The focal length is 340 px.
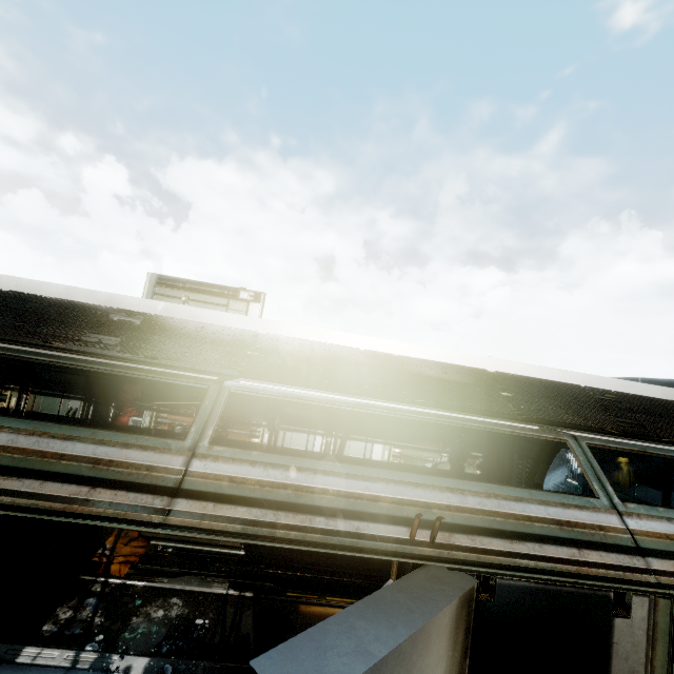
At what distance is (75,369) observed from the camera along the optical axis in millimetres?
8828

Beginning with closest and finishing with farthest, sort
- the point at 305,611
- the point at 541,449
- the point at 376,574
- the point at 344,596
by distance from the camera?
the point at 305,611 < the point at 344,596 < the point at 376,574 < the point at 541,449

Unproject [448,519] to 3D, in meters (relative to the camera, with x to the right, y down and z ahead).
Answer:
(0.85, 1.40, 2.59)

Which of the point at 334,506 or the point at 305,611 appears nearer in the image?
the point at 334,506

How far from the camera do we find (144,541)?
7.26m

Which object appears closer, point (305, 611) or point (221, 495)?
point (221, 495)

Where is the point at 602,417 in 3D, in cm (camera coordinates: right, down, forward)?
(374, 113, 475)

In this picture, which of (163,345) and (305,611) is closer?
(163,345)

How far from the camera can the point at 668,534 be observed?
2.82 metres

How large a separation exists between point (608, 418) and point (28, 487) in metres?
6.39

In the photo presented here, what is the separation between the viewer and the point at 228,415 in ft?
33.2

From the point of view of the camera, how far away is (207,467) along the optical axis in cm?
257

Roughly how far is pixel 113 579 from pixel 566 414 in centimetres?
804

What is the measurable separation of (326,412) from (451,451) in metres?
4.46

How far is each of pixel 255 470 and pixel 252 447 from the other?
8279mm

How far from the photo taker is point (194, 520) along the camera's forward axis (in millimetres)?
2275

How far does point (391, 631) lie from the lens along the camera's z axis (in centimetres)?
162

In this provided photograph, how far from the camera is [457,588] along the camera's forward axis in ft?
6.77

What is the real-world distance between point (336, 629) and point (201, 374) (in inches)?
107

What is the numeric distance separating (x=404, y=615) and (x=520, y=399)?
379cm

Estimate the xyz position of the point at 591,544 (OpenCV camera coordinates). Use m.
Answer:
(1.99, 1.63, 2.64)

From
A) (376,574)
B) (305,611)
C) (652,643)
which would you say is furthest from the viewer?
(376,574)

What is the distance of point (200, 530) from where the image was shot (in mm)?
2217
